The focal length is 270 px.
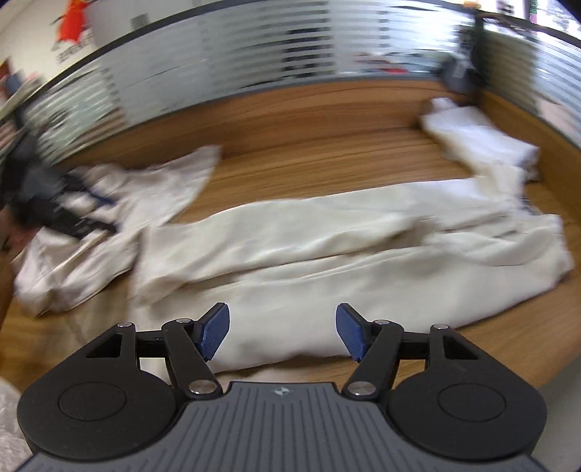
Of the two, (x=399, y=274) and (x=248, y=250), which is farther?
(x=248, y=250)

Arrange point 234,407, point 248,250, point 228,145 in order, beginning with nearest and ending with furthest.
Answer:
1. point 234,407
2. point 248,250
3. point 228,145

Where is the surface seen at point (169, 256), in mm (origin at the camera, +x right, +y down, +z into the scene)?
(-175, 10, 370)

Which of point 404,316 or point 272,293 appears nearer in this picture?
point 404,316

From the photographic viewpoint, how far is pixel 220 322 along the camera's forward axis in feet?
0.37

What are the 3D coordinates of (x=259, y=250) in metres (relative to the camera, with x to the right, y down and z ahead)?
(-0.038, 0.002, 0.344)

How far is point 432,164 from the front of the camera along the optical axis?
0.45m

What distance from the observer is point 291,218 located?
0.37 m

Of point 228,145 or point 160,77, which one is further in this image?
point 228,145

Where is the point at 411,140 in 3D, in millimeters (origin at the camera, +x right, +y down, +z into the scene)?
(271, -241, 524)

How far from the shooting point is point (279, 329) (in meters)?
0.27

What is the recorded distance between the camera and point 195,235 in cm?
38.4

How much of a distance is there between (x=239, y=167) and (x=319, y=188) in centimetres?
18.5

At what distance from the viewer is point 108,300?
332 millimetres

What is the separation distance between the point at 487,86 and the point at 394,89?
263 mm

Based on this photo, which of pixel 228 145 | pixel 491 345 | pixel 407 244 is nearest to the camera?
pixel 491 345

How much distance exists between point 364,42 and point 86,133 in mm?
630

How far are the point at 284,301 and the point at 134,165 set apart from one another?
0.49 meters

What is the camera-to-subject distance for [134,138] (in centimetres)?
48.6

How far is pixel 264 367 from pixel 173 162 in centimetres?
48.1

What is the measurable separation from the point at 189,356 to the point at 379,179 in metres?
0.43

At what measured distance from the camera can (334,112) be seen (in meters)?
0.51

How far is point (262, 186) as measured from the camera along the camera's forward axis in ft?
1.51
